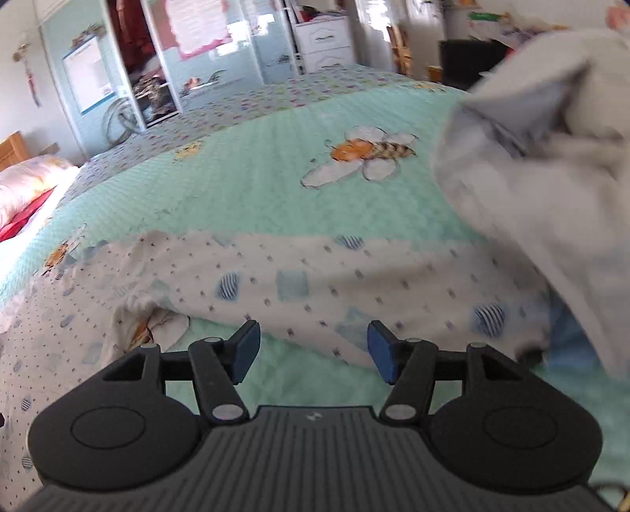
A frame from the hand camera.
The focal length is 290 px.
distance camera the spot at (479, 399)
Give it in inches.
about 2.2 in
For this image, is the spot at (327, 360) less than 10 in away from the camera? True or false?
true
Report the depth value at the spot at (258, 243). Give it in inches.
about 11.3 in
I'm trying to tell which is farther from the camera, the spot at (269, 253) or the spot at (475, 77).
the spot at (475, 77)
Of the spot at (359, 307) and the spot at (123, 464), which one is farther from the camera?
the spot at (359, 307)
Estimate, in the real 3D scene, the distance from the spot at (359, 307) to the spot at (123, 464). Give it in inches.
about 6.7 in
